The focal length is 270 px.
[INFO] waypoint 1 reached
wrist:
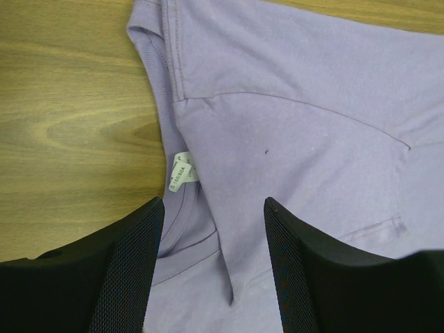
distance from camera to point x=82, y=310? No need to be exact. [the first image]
66 millimetres
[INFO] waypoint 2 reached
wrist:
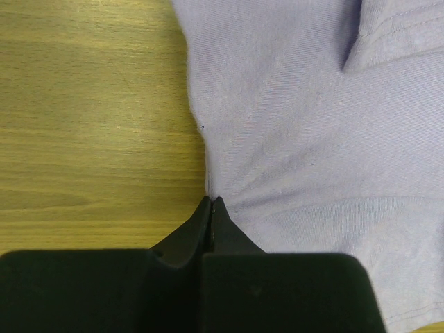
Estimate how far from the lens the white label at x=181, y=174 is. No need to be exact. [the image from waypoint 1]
216 millimetres
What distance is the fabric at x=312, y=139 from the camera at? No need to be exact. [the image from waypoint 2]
147 millimetres
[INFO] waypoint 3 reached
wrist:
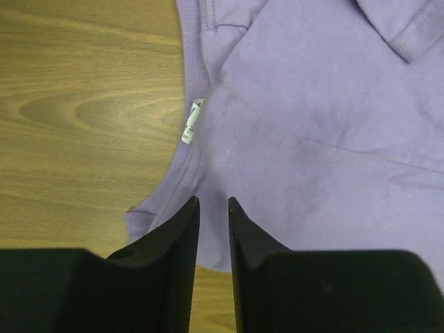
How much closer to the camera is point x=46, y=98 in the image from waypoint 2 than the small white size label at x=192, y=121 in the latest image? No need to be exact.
48 millimetres
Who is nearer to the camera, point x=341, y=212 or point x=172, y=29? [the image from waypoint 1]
point x=172, y=29
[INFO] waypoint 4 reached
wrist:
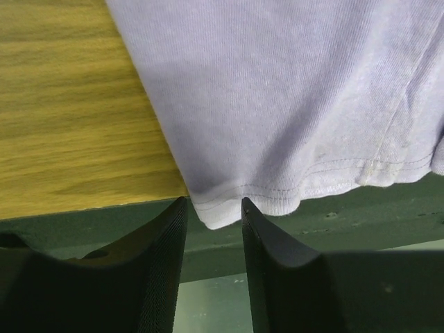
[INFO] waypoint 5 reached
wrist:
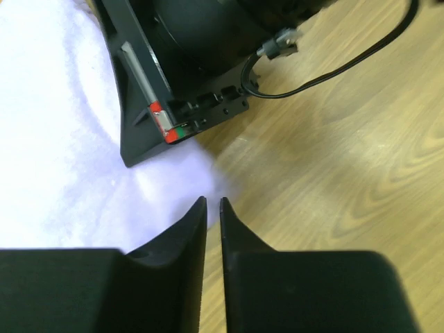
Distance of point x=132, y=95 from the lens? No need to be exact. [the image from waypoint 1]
198 millimetres
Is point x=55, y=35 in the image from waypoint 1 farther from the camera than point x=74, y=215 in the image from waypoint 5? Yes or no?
no
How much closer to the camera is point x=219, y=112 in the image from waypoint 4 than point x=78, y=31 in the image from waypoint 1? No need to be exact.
69 millimetres
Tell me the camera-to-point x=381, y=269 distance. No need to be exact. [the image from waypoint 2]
202 millimetres
